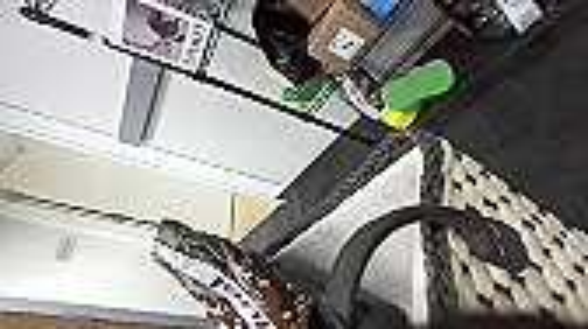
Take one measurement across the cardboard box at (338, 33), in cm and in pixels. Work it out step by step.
Physical size ≈ 13.0 cm
Edges: (323, 22), (359, 50)
Size in the image = √((359 - 323)² + (50 - 22)²) = 46 px
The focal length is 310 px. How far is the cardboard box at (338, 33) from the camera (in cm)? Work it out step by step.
Distance from the camera = focal length × physical size / size in the image = 310 × 13.0 / 46 = 87.6 cm
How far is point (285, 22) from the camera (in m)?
0.946
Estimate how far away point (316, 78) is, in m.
1.045
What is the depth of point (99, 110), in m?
1.617
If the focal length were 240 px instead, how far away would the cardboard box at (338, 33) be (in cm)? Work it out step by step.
Distance from the camera = focal length × physical size / size in the image = 240 × 13.0 / 46 = 67.8 cm
